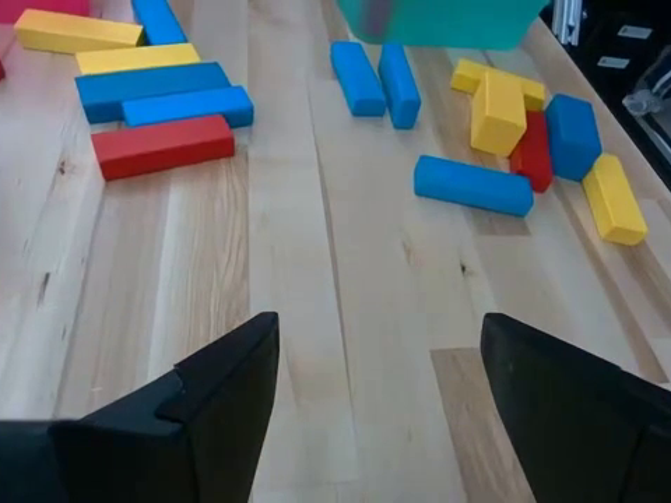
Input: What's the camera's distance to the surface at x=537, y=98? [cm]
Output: Approx. 36.0 cm.
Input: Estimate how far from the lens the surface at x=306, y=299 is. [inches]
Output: Approx. 9.0 in.
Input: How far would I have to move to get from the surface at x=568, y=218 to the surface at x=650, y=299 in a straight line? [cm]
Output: Approx. 7.0 cm.
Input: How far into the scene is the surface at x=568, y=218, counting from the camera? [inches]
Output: Approx. 11.9 in.
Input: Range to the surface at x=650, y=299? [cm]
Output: Approx. 27.2 cm.
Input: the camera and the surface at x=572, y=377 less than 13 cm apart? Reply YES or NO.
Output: YES.
